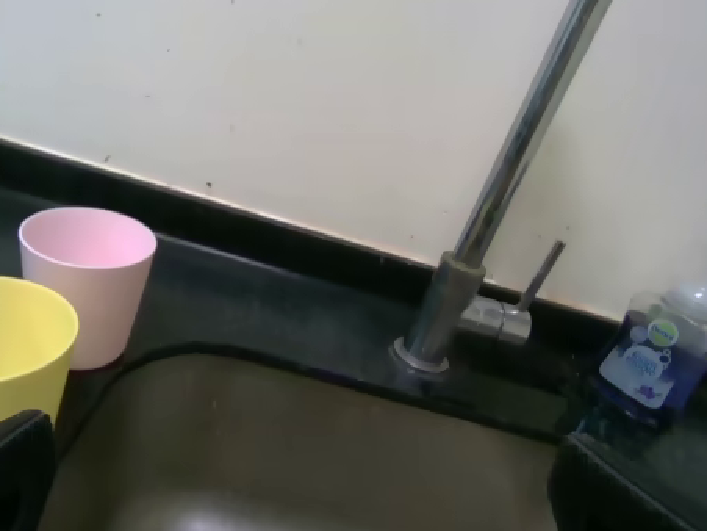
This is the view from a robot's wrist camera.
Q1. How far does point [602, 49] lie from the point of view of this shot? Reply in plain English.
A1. Maybe 47.5 cm.

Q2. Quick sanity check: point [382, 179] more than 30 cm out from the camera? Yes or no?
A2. Yes.

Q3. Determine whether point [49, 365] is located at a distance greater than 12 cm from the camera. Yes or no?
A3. Yes.

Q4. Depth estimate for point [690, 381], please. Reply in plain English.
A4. 50.1 cm, roughly.

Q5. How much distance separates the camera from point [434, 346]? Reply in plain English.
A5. I'd say 45.1 cm.

